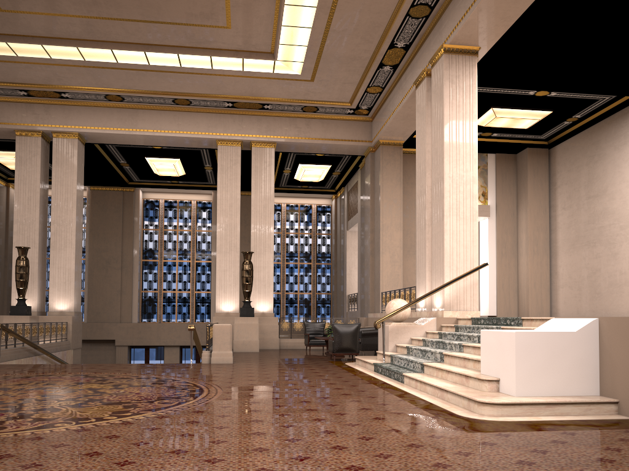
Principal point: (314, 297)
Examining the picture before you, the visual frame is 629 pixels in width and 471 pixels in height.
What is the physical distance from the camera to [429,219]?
11.6 meters

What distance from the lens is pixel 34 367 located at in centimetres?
1004

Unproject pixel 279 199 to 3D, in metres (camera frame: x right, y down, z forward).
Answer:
(-1.57, -4.35, 24.03)

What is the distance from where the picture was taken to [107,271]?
22.4m

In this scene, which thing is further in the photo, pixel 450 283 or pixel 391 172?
pixel 391 172

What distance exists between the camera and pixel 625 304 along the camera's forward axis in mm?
13714

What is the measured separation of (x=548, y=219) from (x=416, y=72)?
7.23 meters

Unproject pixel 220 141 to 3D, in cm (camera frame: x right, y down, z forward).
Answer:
(-285, -474, 1647)

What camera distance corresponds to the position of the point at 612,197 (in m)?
14.2

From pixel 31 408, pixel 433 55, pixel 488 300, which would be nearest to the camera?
pixel 31 408

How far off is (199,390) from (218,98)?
36.4 ft

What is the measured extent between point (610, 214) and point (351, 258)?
980cm

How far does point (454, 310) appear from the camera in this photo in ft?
34.6

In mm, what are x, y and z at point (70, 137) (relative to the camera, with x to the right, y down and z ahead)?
(-7163, -4709, 15916)

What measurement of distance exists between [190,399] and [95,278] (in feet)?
58.6

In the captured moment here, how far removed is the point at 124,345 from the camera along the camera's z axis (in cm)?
2209

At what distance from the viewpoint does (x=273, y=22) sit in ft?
39.0

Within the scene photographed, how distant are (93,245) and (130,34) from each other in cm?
1171

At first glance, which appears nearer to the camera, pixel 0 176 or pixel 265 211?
pixel 265 211

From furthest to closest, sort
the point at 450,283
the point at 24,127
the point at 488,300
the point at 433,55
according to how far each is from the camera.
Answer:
the point at 488,300
the point at 24,127
the point at 433,55
the point at 450,283

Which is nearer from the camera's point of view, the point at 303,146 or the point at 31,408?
the point at 31,408

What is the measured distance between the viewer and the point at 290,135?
16.6 meters

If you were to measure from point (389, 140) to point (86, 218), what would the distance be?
43.4 ft
